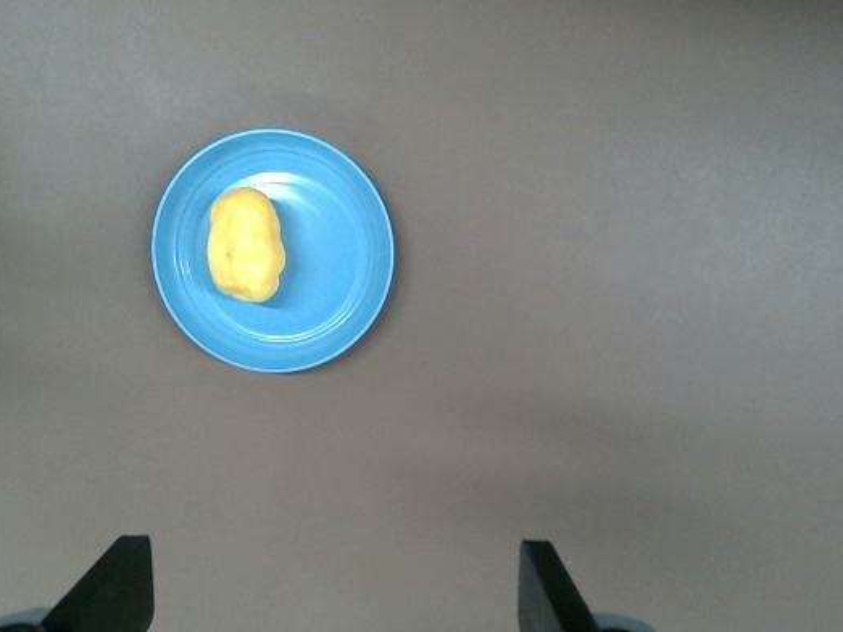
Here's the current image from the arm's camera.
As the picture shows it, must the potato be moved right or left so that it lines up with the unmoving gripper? Right.
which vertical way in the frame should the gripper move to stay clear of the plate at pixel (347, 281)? Down.
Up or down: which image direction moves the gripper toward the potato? Up.
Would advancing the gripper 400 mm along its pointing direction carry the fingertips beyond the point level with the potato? Yes.
